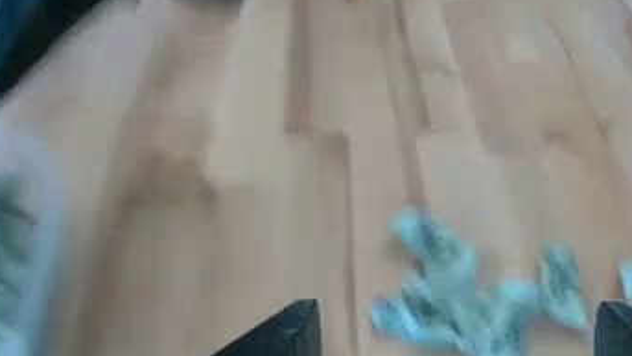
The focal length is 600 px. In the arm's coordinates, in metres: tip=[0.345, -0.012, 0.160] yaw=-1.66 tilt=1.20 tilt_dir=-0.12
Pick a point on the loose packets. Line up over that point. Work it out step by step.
Loose packets: at (478, 310)
Spot straight below the gripper: below the picture
Error right in the picture ≈ 0.033 m
Error up in the picture ≈ 0.118 m
Picture right, in the arm's axes = (cos(yaw), sin(yaw)) = (cos(-1.66), sin(-1.66)) = (-0.089, -0.996)
Picture up, in the arm's axes = (-sin(yaw), cos(yaw)) = (0.996, -0.089)
Move = error right * picture right + error up * picture up = 0.033 * (-0.089, -0.996) + 0.118 * (0.996, -0.089) = (0.115, -0.043) m
Goal = tip + move = (0.345, -0.012) + (0.115, -0.043) = (0.460, -0.055) m
Length of the move = sqrt(0.115^2 + (-0.043)^2) = 0.123 m
Lined up before the move (within 0.02 m)? 0.123 >= 0.02, so no
